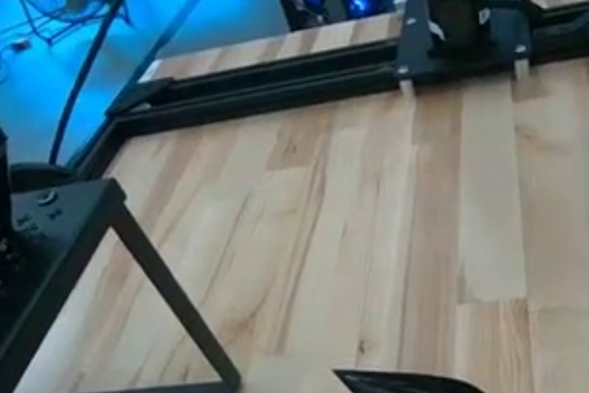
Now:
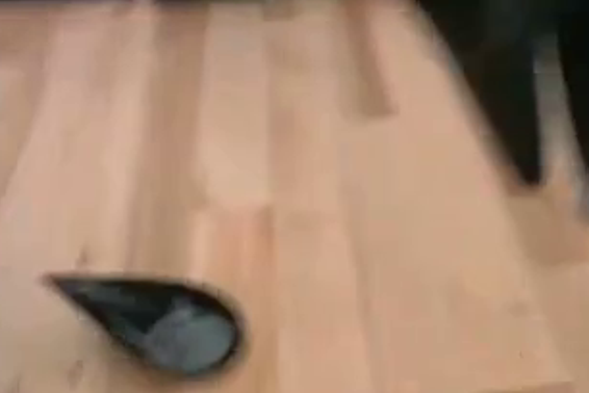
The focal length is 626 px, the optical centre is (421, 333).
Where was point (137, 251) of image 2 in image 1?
[406, 345]
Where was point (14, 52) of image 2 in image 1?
[303, 156]
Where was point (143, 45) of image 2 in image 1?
[405, 139]
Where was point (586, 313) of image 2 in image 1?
out of view
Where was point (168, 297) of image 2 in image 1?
[436, 392]
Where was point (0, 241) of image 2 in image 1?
[297, 331]
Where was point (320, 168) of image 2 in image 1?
[572, 257]
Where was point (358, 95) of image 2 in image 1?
out of view
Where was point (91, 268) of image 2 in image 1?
[368, 363]
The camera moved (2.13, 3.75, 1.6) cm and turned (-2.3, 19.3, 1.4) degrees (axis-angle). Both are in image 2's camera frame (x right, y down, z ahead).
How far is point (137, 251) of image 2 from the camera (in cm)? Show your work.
Match in image 1: (406, 345)
Lens distortion: small
Corrected for the turn = (406, 345) rotated by (2.3, -19.3, -1.4) degrees = (185, 323)
Parallax in y = 323 − 251 = 72 px
Pixels from centre = 323 − 333 = -10 px
Depth = (focal length × move down − pixels from centre × move ahead) ÷ parallax = (626 × 3.75 − (-10) × 1.6) ÷ 72 = (2347.5 − (-16)) ÷ 72 = 2363.5 ÷ 72 = 32.8 cm
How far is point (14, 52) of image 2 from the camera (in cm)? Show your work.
Match in image 1: (303, 156)
Lens distortion: too large to triangulate
Depth ≈ 46.0 cm
